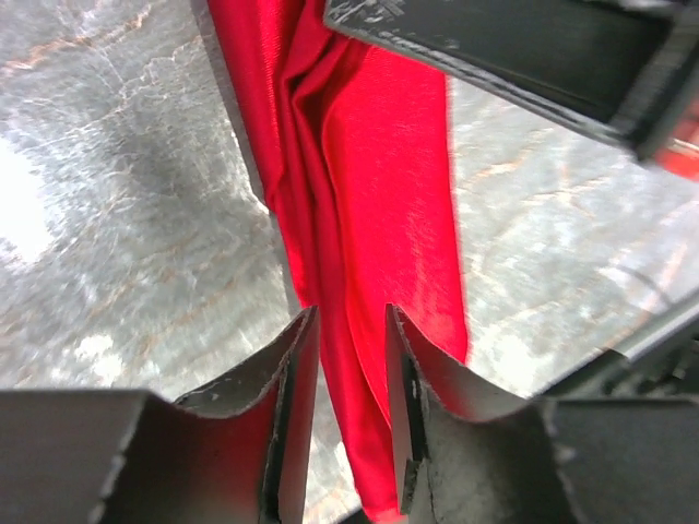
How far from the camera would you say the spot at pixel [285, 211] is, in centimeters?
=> 16.1 cm.
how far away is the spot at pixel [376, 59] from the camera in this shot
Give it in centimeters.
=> 15.5 cm.
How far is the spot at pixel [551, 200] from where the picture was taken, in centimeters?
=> 23.4 cm.
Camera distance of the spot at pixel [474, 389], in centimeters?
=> 7.9 cm.
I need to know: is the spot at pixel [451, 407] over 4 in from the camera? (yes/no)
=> No.
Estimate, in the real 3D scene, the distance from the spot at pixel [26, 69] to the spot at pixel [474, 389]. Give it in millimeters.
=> 141 mm.
